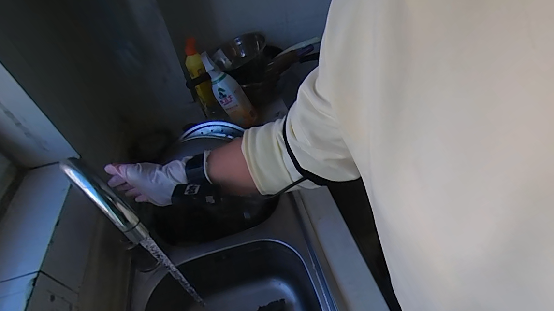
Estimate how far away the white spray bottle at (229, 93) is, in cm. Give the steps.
Edge pixels: (202, 53), (250, 126)
Real span ≈ 24.9 cm
Span in the image = √((250 − 202)² + (126 − 53)²) = 87 px
Focal length ≈ 280 px
Distance = focal length × real span / span in the image = 280 × 24.9 / 87 = 80.1 cm
